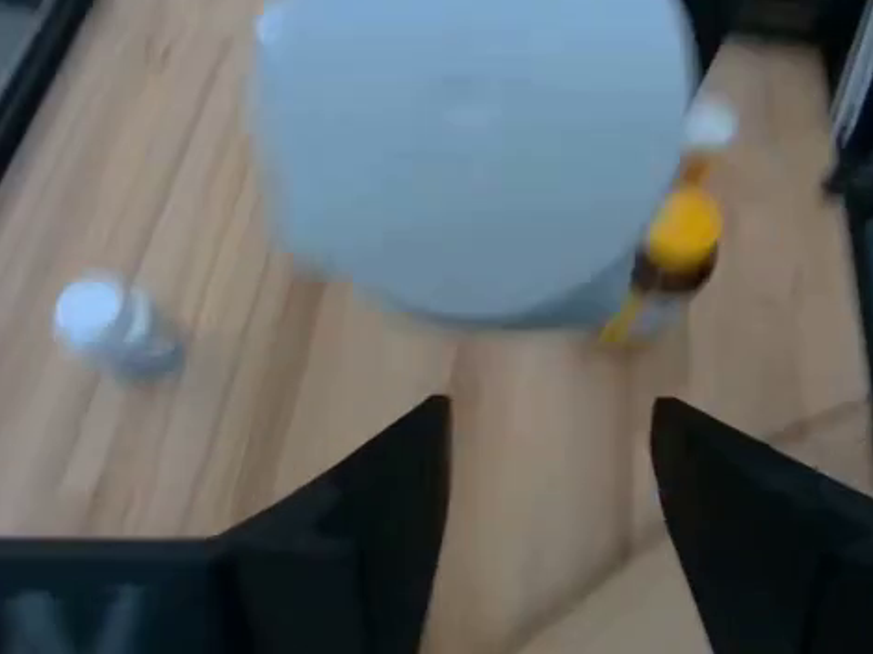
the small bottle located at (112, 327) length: 9 centimeters.
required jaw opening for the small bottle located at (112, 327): 6 centimeters.
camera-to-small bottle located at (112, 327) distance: 37 centimeters.
